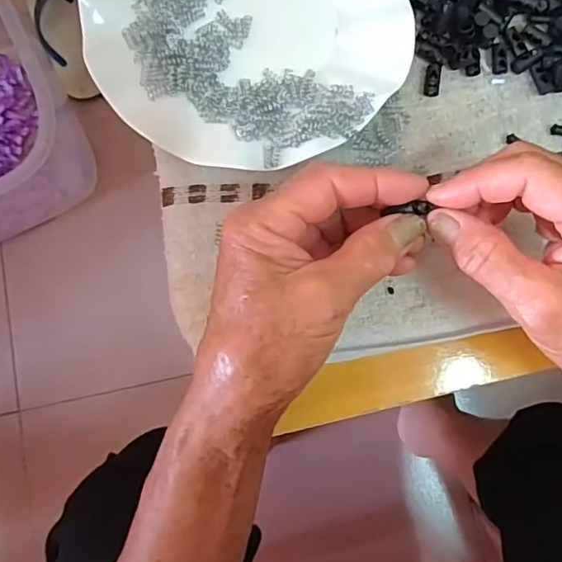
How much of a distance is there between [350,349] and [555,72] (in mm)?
206

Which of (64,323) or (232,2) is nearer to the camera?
(232,2)

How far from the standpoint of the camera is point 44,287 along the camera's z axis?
0.80 m

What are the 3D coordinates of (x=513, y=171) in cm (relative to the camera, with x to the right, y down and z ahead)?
(9.9, -4.7, 21.5)

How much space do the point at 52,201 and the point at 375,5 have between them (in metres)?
0.63

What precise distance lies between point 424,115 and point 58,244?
25.31 inches

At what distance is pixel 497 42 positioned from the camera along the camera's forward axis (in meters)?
0.30

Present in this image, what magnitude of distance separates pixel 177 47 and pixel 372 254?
0.560 feet

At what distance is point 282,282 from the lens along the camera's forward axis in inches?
8.84

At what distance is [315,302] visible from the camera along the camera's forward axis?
219 millimetres

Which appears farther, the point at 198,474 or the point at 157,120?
the point at 157,120

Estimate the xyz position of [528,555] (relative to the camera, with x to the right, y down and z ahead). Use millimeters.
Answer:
(232, 251, 523)

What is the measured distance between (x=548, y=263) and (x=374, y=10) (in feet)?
0.59

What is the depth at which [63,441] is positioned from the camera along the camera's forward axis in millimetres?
796

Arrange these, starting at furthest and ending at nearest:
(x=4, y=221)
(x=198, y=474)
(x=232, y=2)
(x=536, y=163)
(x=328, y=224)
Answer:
(x=4, y=221)
(x=232, y=2)
(x=328, y=224)
(x=198, y=474)
(x=536, y=163)

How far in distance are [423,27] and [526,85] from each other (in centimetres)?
7.3

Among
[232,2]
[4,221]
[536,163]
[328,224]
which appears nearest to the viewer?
[536,163]

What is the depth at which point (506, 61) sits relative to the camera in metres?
0.30

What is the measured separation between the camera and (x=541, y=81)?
0.990ft

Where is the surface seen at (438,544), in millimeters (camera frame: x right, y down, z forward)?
(222, 357, 785)

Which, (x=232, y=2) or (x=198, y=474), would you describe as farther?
(x=232, y=2)

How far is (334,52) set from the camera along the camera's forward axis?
0.992 ft

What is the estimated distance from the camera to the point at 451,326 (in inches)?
12.10
